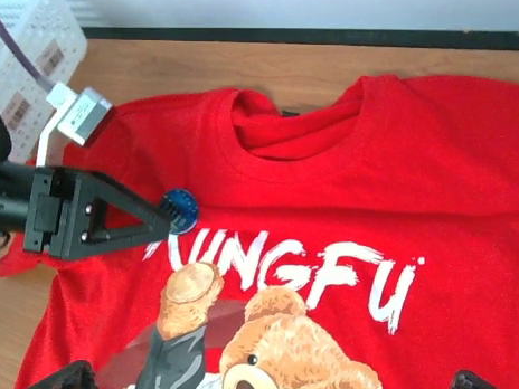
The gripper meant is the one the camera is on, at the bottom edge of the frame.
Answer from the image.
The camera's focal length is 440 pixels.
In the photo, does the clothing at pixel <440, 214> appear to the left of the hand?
No.
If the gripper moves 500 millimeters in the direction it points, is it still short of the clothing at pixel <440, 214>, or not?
No.
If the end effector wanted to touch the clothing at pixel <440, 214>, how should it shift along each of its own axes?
126 millimeters to the right, 66 millimeters down, 231 millimeters forward.
